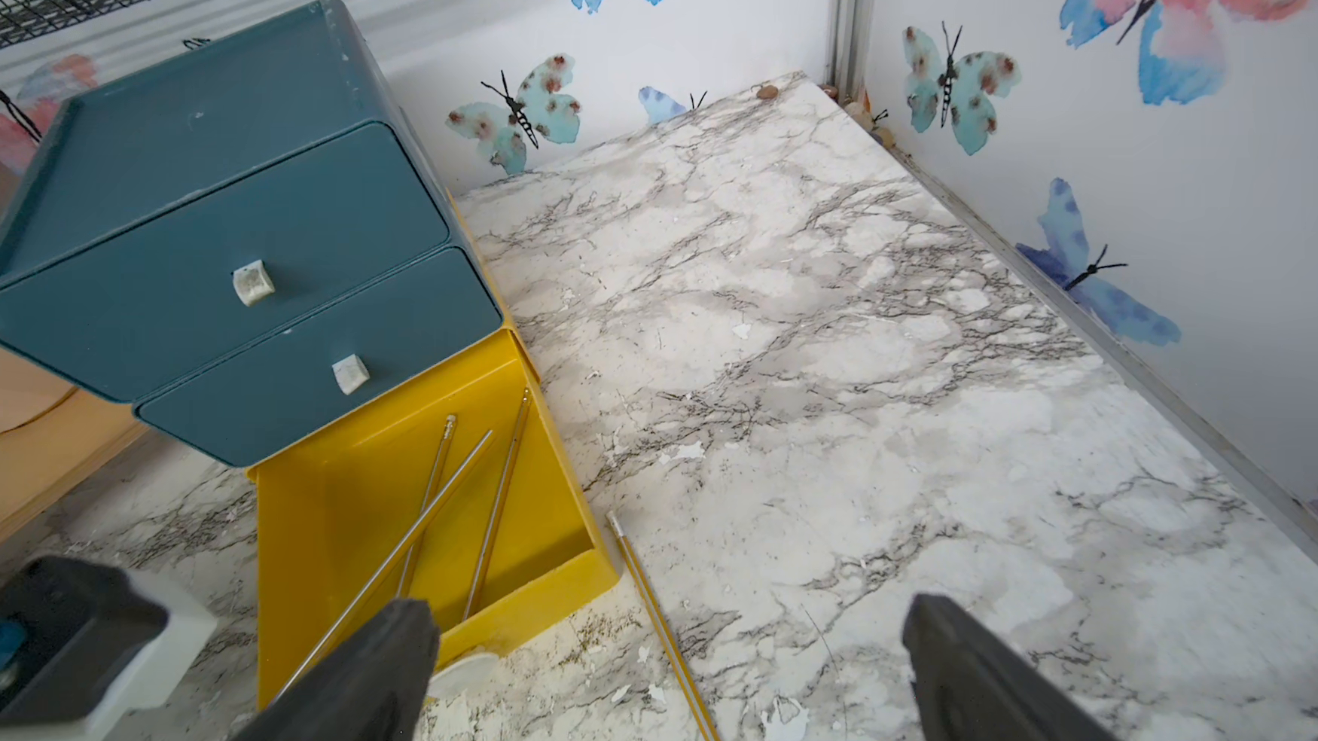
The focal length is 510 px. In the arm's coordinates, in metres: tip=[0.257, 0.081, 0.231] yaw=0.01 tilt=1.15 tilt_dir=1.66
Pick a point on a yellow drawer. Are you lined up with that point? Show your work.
Yellow drawer: at (342, 488)
Where the gripper would land, going straight down: (729, 732)
Gap right in the image ~ -0.282 m
Gap up in the image ~ 0.140 m
Image right, in the arm's axes = (cos(yaw), sin(yaw)) = (cos(0.01), sin(0.01)) = (1.000, 0.010)
Image up, in the arm's axes = (-sin(yaw), cos(yaw)) = (-0.010, 1.000)
Move = gap right * image right + gap up * image up = -0.282 * (1.000, 0.010) + 0.140 * (-0.010, 1.000) = (-0.283, 0.137) m
Goal = tip + move = (0.257, 0.081) + (-0.283, 0.137) = (-0.026, 0.218) m
Length of the move = sqrt((-0.283)**2 + 0.137**2) = 0.314 m
Lined up (within 0.02 m)? 0.314 >= 0.02, so no
